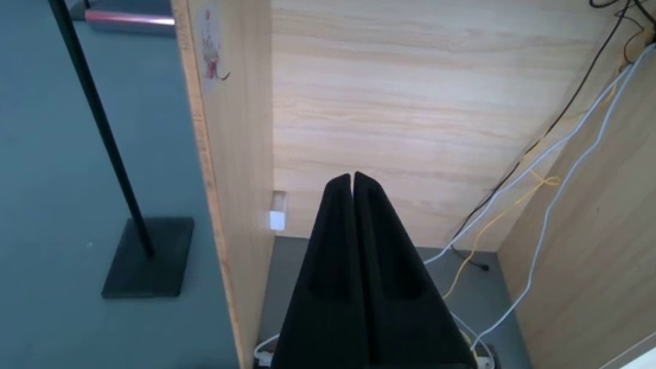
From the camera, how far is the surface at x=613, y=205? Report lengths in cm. 83.8 cm
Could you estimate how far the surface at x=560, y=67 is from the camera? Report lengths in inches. 34.4 in
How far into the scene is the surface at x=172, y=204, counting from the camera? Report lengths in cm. 127.5 cm
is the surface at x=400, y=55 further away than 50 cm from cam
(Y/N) Y
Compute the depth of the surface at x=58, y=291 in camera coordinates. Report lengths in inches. 41.5 in
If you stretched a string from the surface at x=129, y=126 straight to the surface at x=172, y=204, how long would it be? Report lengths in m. 0.431 m
